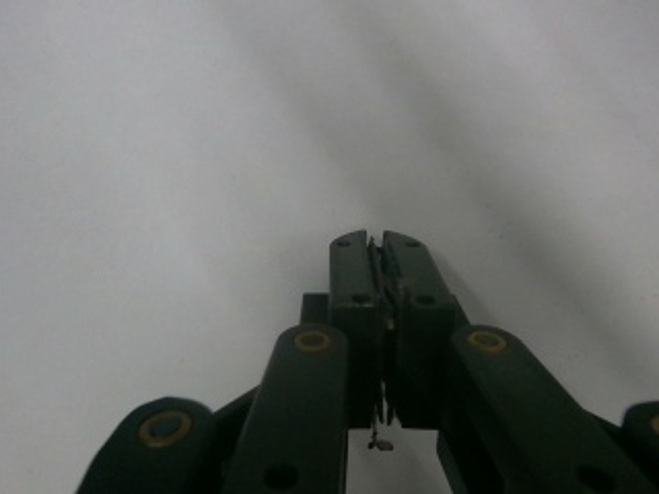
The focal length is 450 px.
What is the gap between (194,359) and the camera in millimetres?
111

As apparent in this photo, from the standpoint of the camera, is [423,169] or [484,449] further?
[423,169]

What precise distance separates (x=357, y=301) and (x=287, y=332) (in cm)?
1.4

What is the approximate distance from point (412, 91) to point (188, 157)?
0.061 m

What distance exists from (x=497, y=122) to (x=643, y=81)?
0.042 metres

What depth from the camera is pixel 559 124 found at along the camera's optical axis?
118 mm

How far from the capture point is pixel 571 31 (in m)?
0.120

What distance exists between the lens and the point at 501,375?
6.3 cm

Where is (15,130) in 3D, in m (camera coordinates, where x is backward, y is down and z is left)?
(-0.115, -0.030, 0.082)

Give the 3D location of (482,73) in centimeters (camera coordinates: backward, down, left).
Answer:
(-11.9, -4.6, -4.1)

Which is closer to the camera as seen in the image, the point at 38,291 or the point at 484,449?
the point at 484,449

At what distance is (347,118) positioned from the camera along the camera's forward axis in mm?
117

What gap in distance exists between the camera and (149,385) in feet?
0.363

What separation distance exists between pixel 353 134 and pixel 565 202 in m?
0.058

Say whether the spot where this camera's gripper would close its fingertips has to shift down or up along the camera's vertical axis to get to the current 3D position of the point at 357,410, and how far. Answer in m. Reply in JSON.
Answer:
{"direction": "down", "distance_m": 0.023}

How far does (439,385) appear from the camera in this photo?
0.076 metres

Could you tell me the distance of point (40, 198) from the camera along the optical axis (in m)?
0.114

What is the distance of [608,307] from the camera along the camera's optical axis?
0.376 feet

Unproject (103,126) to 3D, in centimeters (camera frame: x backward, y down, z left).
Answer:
(-11.6, -3.1, 5.9)

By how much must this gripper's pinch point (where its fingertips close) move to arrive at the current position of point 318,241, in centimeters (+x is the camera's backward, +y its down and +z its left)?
(-0.2, -0.8, 1.1)

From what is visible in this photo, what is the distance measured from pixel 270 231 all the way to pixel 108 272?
0.139 ft

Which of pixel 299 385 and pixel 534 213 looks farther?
pixel 534 213

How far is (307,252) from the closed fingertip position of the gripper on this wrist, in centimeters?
1.5

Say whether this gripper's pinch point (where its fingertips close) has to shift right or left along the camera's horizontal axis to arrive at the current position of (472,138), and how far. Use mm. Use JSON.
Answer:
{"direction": "right", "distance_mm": 29}

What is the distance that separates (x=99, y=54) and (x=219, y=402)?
9.6 cm
